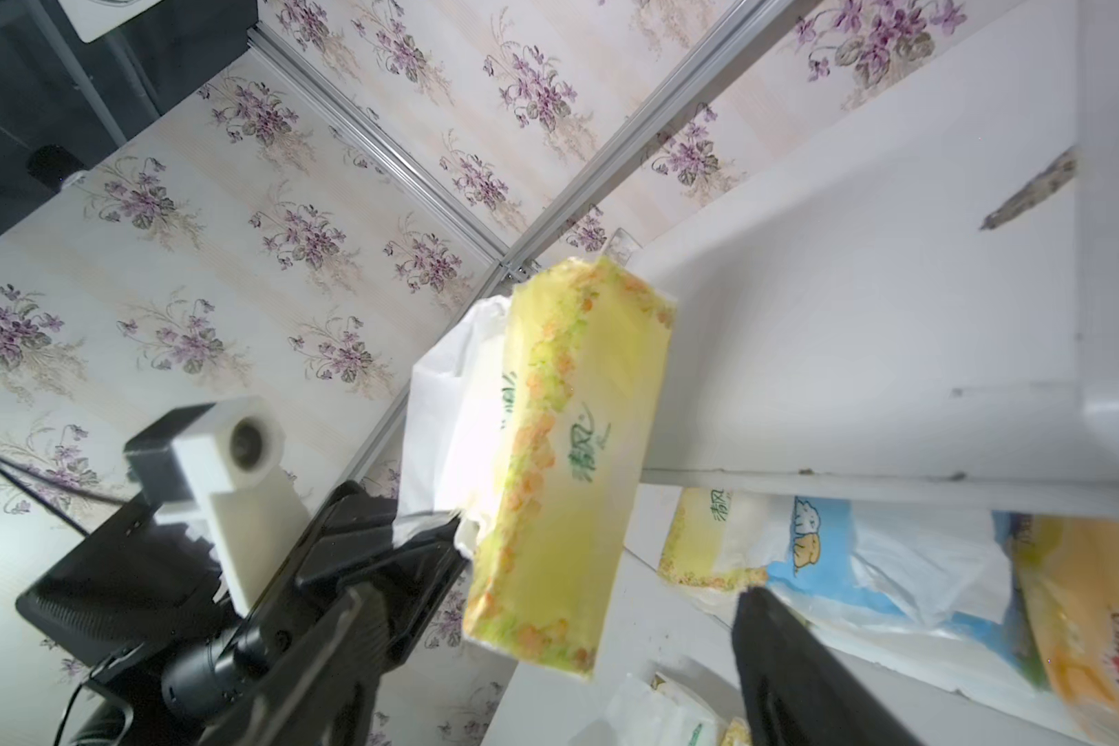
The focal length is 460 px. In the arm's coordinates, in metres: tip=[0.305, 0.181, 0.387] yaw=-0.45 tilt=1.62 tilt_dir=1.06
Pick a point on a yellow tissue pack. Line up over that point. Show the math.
Yellow tissue pack: at (588, 316)
Spot straight below the gripper: (720, 725)
Error right in the image ≈ 0.032 m (measured in the arm's xy plane; from this camera angle, the point appears left of the landing spot)
Error up in the image ≈ 0.085 m
Image right, in the arm's axes = (cos(yaw), sin(yaw)) = (cos(-0.45), sin(-0.45)) = (0.900, -0.435)
Image up, in the arm's axes = (-sin(yaw), cos(yaw)) = (0.435, 0.900)
Move = error right × image right + error up × image up = 0.032 × (0.900, -0.435) + 0.085 × (0.435, 0.900) = (0.066, 0.063) m
Goal = tip + move = (0.305, 0.181) + (0.066, 0.063) = (0.371, 0.244) m
Length of the move = √(0.066² + 0.063²) = 0.091 m
Lined up already (within 0.02 m)? 0.091 ≥ 0.02, so no
